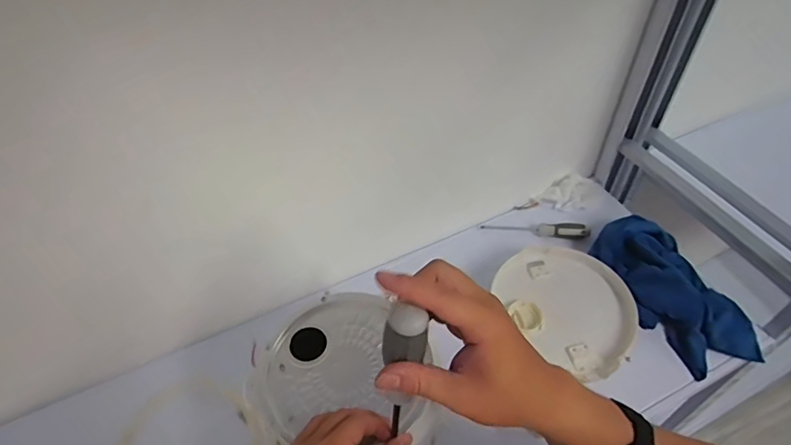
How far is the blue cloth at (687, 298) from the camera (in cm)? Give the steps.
Endpoints: (618, 218), (756, 361)
Actual size ≈ 30.4 cm
Apparent size = sqrt((756 - 618)^2 + (361 - 218)^2) = 199 px
Focal length ≈ 500 px
Depth = focal length * actual size / apparent size = 500 * 30.4 / 199 = 76.4 cm
